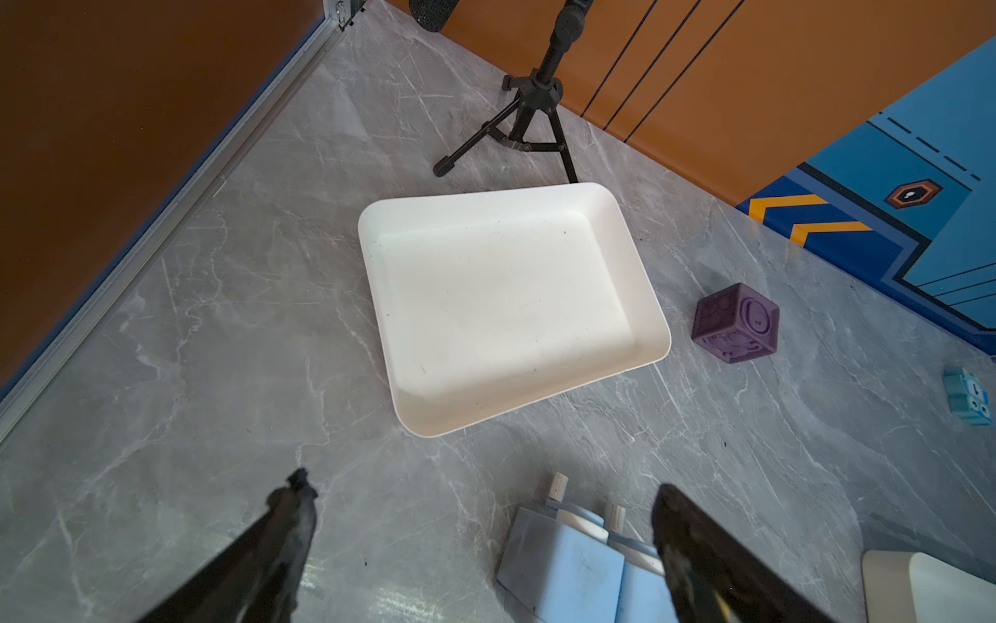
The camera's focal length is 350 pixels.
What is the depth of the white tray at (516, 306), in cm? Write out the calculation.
Actual size ≈ 27.2 cm
Edge pixels: (379, 328), (632, 241)
Apparent size = √((632 - 379)² + (328 - 241)²) = 268 px
Distance from the camera = focal length × actual size / apparent size = 350 × 27.2 / 268 = 35.5 cm
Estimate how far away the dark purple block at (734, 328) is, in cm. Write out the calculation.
Actual size ≈ 8.5 cm
Edge pixels: (732, 362), (739, 283)
Apparent size = √((739 - 732)² + (362 - 283)²) = 79 px
Distance from the camera = focal length × actual size / apparent size = 350 × 8.5 / 79 = 37.7 cm
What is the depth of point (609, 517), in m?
0.301
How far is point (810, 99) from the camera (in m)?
0.409
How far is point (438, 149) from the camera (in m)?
0.385
